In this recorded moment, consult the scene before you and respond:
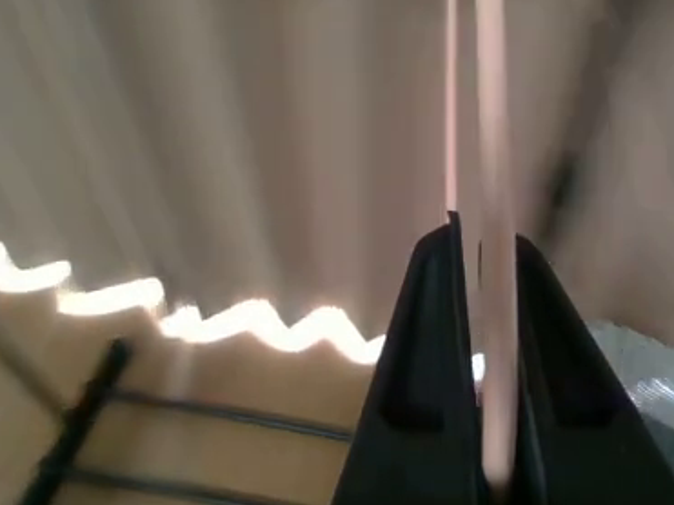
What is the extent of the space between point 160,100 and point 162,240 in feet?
1.097

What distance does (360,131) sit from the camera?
34.06 inches

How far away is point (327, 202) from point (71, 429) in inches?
24.75

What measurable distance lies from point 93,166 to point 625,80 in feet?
2.644

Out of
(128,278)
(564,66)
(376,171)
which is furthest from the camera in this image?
(128,278)

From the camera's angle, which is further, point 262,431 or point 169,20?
point 262,431

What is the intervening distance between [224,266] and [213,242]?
7.0cm

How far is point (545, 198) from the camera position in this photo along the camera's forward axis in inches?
35.57

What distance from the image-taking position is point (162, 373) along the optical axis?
1.190 metres

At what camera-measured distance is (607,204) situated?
35.23 inches

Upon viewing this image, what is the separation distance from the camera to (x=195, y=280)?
1206 mm

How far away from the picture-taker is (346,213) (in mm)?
1007

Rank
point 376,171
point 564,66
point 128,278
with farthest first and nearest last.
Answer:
point 128,278 → point 376,171 → point 564,66

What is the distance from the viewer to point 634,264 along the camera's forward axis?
0.990 meters

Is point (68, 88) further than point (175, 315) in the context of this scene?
No

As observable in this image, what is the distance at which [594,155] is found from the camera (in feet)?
2.704

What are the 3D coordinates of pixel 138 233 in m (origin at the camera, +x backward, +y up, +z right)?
(-1.129, 0.033, -0.350)

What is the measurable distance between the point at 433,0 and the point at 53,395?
978mm

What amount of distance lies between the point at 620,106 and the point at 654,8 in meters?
0.141

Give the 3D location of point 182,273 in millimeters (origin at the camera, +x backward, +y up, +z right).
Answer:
(-1195, -41, -292)

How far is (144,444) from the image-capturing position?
1.109 metres

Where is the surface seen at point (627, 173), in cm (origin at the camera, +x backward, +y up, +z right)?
(-83.9, 12.0, 43.6)

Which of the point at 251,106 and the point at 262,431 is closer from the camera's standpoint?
the point at 251,106
